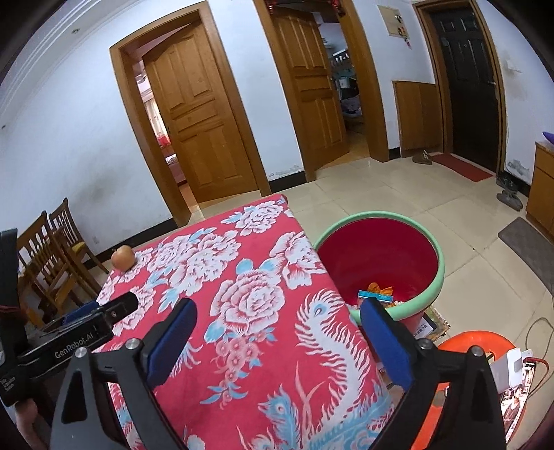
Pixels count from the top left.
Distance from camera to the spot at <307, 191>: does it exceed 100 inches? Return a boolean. False
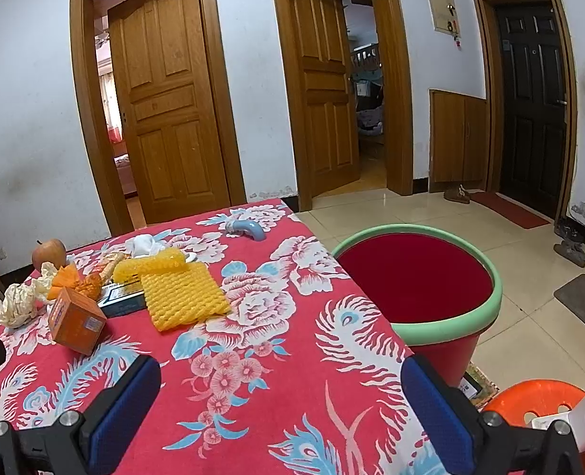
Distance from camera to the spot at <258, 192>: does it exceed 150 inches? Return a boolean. False
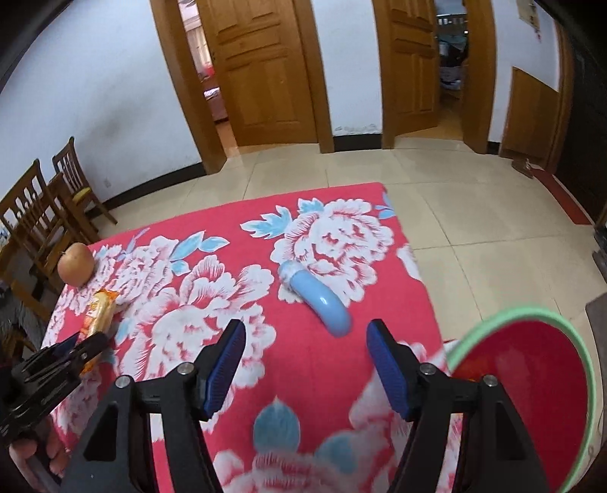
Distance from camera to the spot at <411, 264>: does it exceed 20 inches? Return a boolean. False
